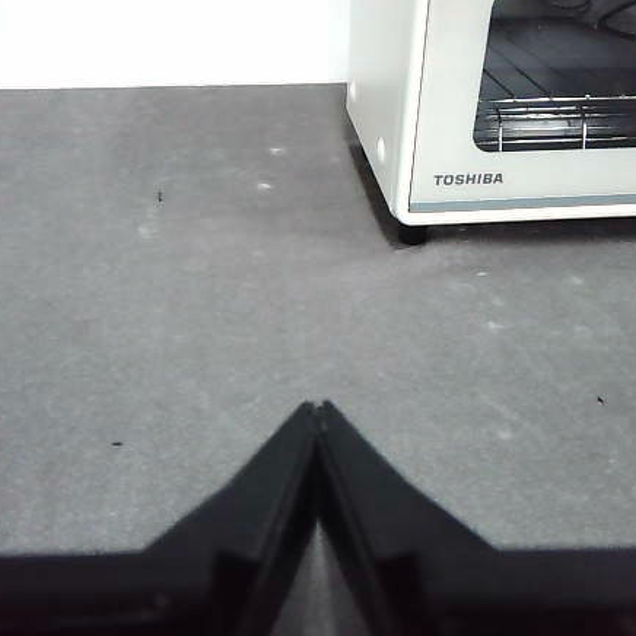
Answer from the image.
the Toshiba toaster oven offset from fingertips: right 3.5 in, up 2.5 in and forward 10.6 in
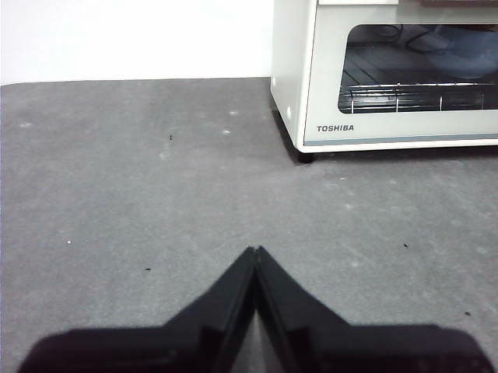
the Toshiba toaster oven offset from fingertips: right 5.2 in, up 1.6 in and forward 11.2 in
